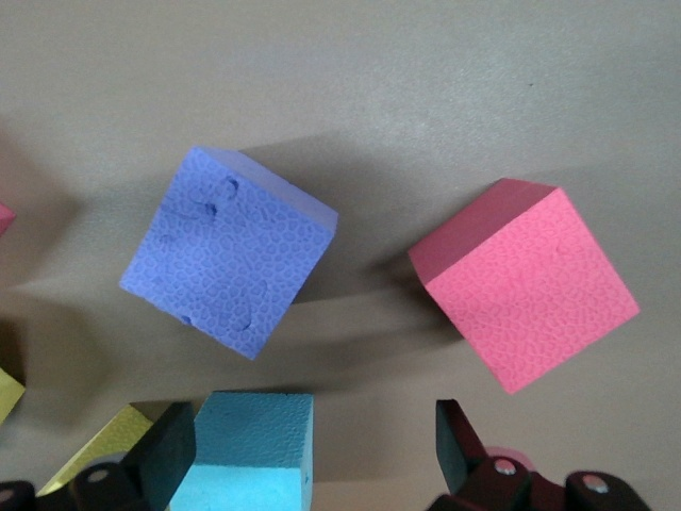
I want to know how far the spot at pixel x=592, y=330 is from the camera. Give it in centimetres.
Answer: Roughly 15.5 cm.
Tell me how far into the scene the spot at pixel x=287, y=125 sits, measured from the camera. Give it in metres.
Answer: Approximately 0.197 m.
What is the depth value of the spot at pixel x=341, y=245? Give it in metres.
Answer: Somewhere near 0.210 m.
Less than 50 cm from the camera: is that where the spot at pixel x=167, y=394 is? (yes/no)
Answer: Yes.
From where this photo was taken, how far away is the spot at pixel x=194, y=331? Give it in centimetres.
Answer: That's 22.4 cm.
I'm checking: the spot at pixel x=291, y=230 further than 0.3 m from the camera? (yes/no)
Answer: No.
